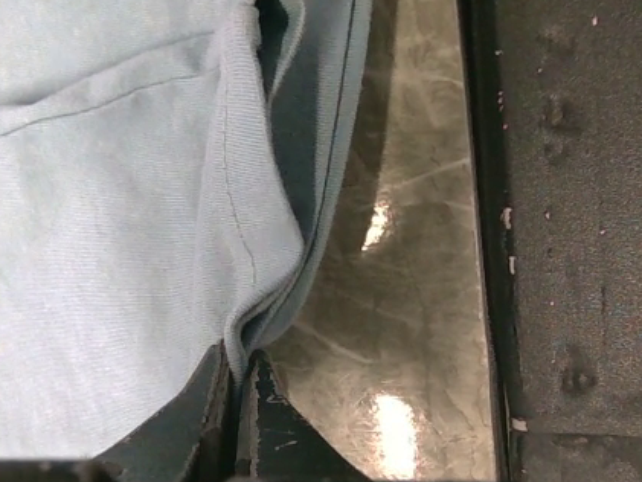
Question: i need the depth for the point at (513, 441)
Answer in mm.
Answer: It's roughly 151 millimeters from the lens.

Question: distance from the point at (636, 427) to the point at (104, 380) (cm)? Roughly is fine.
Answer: It comes to 15 centimeters.

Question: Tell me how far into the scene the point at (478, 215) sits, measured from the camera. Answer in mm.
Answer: I'd say 145 millimeters.

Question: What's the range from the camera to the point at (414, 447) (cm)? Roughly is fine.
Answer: Estimated at 16 centimeters.

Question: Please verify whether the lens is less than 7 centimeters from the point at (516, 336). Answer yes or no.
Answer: No.

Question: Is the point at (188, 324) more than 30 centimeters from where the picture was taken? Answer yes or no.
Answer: No.

